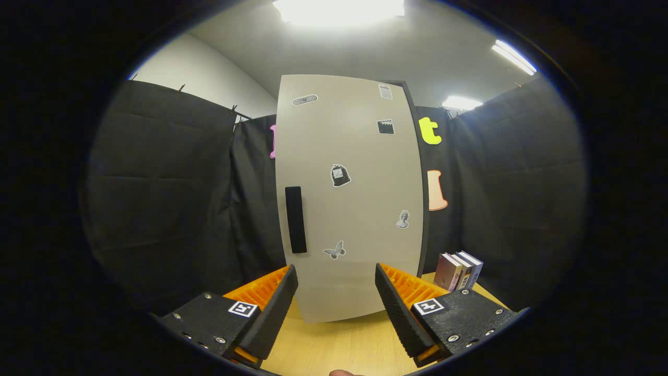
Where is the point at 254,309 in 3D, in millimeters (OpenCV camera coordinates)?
(-45, 70, 62)

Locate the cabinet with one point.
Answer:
[417, 172]

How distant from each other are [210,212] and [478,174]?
1.731 metres

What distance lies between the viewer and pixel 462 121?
93.4 cm

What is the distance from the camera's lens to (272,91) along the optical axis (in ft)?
6.801

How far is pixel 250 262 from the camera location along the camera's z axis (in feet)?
3.113

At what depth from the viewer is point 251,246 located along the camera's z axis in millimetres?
968

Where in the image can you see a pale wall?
(209, 78)

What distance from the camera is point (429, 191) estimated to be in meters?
1.008

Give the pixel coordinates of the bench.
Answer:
(339, 344)

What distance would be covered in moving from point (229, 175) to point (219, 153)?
20.3 cm

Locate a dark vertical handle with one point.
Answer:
(296, 219)

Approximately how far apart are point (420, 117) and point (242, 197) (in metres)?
1.451

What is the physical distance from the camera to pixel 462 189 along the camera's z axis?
3.145 feet

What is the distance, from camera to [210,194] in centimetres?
84.9

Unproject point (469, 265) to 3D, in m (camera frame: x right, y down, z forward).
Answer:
(0.452, 0.278, 0.411)

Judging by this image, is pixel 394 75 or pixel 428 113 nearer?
pixel 428 113

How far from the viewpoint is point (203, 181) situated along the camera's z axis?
2.662 ft

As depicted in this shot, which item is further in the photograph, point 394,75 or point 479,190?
point 394,75

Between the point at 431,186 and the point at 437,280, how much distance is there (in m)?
0.681

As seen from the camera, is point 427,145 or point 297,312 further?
point 427,145
